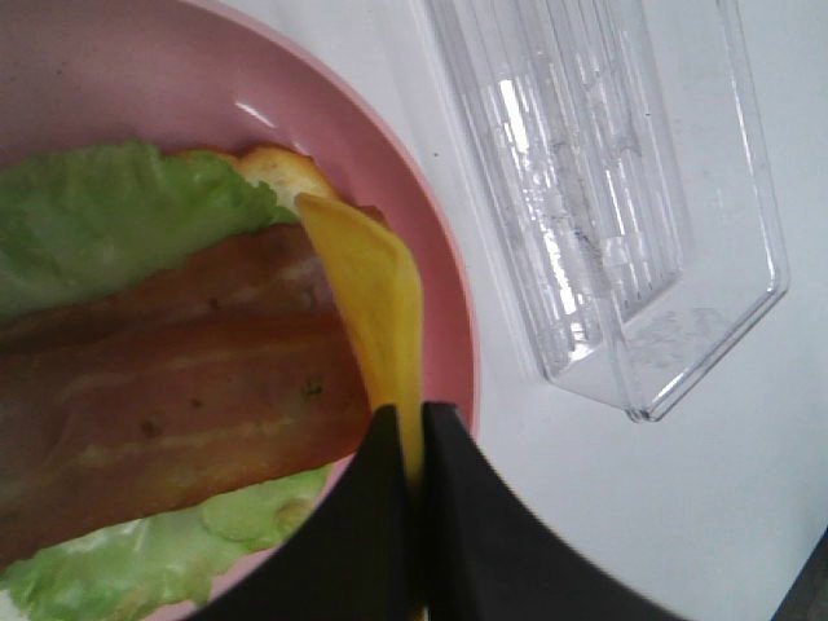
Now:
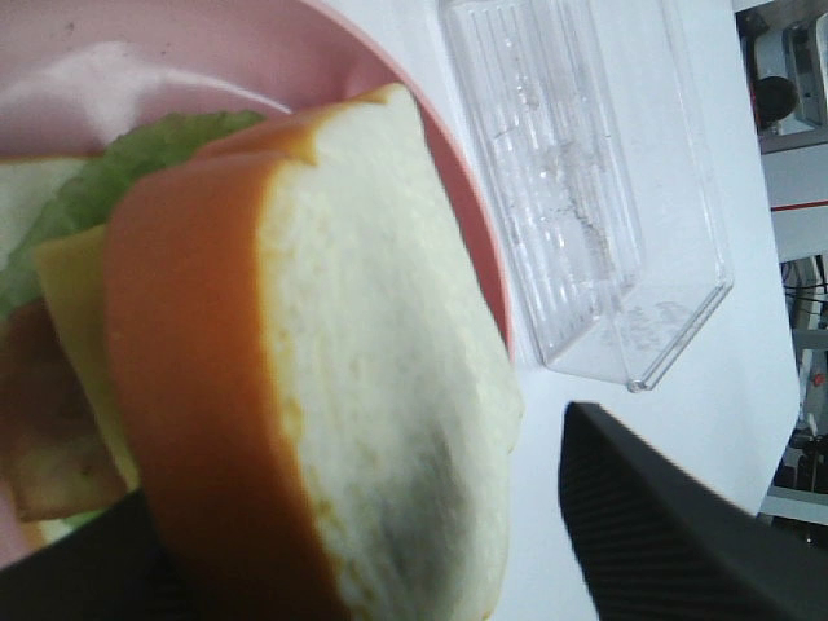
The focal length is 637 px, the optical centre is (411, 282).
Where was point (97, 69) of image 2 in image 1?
out of view
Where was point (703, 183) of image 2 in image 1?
[755, 171]
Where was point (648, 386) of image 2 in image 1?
[654, 416]
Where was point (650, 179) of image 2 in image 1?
[697, 163]
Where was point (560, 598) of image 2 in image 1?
out of view
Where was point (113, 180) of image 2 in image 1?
out of view
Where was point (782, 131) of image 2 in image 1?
out of view
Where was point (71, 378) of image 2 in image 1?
out of view
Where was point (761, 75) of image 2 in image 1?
out of view
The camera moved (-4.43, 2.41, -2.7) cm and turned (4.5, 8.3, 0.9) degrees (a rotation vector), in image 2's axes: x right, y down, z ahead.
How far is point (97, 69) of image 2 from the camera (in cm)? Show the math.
In image 1: out of view, so can't triangulate
Depth ~ 16.1 cm
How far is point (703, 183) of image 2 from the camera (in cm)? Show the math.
In image 1: (755, 171)
Lens distortion: small
With the camera's turn undone = (755, 171) rotated by (-4.5, -8.3, -0.9) degrees = (640, 223)
Disparity in x = 640 - 703 = -63 px
Pixels from centre = 640 - 411 = 229 px
Depth = (focal length * move right - pixels from centre * move ahead) / disparity = (637 * (-4.43) - 229 * (-2.7)) / (-63) = (-2821.91 - (-618.3)) / (-63) = -2203.61 / (-63) = 35.0 cm
